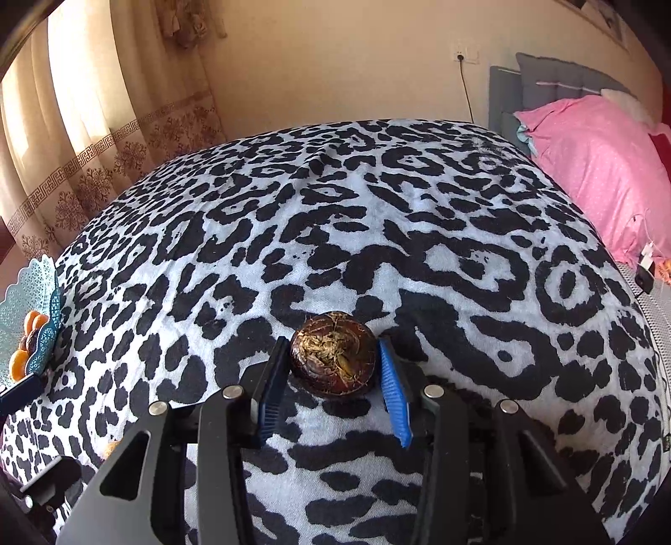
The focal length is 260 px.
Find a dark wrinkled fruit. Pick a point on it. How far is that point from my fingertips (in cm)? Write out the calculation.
Where the fingertips would meet: at (335, 347), depth ≈ 12.9 cm
Dark wrinkled fruit: at (334, 351), depth ≈ 10.4 cm
Ahead = object depth - fingertip depth = 10.4 - 12.9 = -2.5 cm
Right of the fingertips ≈ -0.1 cm
Down from the fingertips ≈ -0.6 cm
Straight-line distance = sqrt(ahead^2 + right^2 + down^2) = sqrt((-2.5)^2 + (-0.1)^2 + (-0.6)^2) = 2.6 cm
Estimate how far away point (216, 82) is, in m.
1.129
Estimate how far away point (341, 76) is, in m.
1.139
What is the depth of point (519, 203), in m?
0.192
